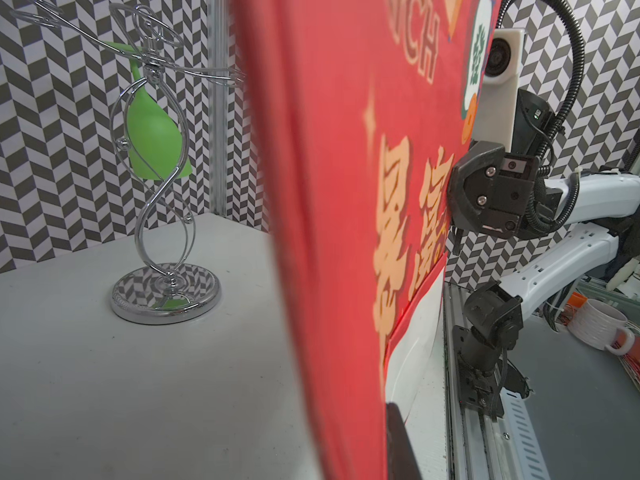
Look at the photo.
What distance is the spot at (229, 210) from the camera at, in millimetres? 911 millimetres.
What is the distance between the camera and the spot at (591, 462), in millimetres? 302 millimetres.
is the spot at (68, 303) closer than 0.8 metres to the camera Yes.
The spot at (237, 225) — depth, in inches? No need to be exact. 31 inches.
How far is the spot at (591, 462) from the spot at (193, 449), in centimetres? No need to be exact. 53 centimetres.
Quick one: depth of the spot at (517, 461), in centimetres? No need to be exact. 30 centimetres.
